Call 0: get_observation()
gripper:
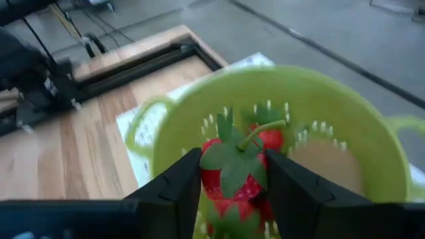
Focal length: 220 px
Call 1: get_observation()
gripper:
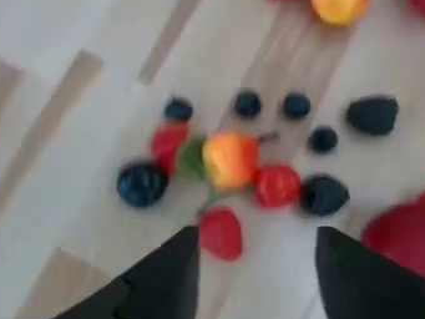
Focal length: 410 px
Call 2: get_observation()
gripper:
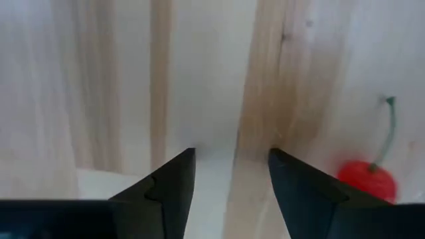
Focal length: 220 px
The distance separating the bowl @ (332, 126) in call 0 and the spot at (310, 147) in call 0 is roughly 4.6 cm.
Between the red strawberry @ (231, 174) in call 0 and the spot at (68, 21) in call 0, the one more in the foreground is the red strawberry @ (231, 174) in call 0.
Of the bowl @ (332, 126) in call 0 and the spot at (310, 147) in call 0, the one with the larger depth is the bowl @ (332, 126) in call 0.
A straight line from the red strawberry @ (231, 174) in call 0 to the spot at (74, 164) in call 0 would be 39.7 cm long.
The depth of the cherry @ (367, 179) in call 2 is 10.1 cm.
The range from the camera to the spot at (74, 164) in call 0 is 39.1 cm.
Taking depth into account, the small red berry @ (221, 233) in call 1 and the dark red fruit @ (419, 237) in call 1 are 9.2 cm apart.
